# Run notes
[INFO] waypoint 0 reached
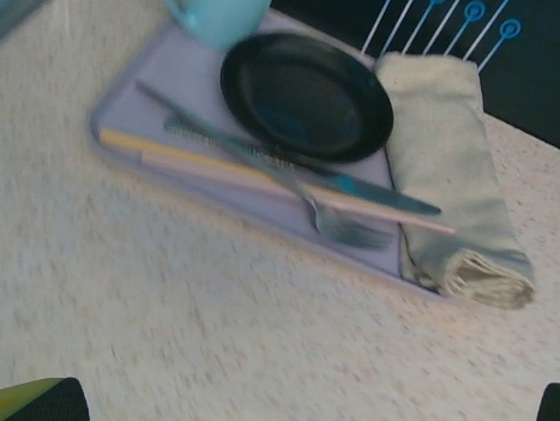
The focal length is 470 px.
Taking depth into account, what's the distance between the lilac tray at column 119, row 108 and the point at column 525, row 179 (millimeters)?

It comes to 374mm.

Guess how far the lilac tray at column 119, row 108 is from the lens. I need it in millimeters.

Roughly 352mm from the viewpoint.

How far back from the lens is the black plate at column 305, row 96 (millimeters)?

The camera is 398mm from the black plate at column 305, row 96.

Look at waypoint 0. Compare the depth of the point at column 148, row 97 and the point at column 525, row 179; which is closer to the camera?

The point at column 148, row 97, I think.

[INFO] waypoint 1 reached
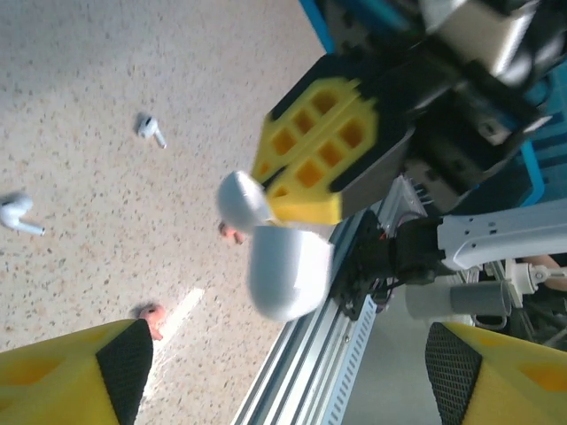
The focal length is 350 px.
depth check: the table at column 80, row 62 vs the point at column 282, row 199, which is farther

The table at column 80, row 62 is farther.

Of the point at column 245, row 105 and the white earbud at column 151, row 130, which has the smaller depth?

The white earbud at column 151, row 130.

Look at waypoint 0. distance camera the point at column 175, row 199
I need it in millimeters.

It's 331mm away.

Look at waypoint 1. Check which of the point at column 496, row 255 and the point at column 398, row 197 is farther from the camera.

The point at column 398, row 197 is more distant.

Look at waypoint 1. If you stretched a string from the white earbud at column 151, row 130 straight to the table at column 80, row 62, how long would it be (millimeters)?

Roughly 81mm.

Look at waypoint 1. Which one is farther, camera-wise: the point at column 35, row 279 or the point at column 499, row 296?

Farther: the point at column 499, row 296

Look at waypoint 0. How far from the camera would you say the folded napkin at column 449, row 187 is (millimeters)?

Approximately 378mm.

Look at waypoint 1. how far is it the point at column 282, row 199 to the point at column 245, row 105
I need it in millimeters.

Around 331mm.

